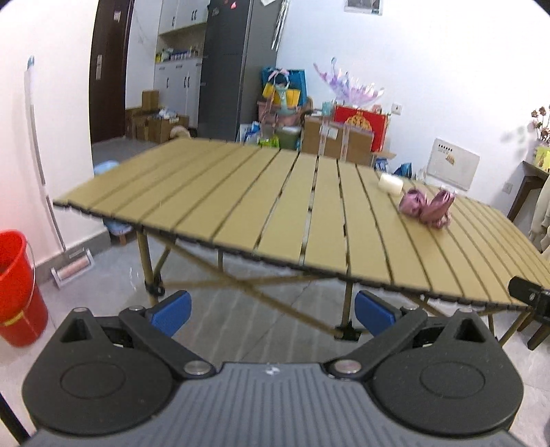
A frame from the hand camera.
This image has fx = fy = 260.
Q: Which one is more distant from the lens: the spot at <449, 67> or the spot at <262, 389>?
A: spot at <449, 67>
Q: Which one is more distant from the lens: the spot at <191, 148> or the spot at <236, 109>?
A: spot at <236, 109>
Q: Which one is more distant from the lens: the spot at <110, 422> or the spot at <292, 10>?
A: spot at <292, 10>
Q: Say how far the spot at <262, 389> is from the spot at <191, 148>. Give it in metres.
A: 0.742
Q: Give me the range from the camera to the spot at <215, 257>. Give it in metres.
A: 1.051
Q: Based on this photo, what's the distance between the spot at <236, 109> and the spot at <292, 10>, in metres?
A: 1.242
